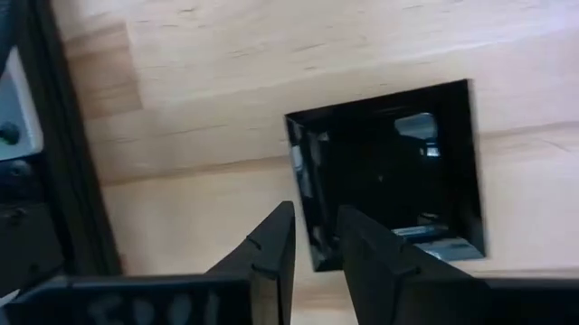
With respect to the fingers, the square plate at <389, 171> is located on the right.
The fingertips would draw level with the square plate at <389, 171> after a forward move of 12 millimeters.
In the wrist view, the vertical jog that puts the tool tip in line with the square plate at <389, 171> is 13 millimeters up.
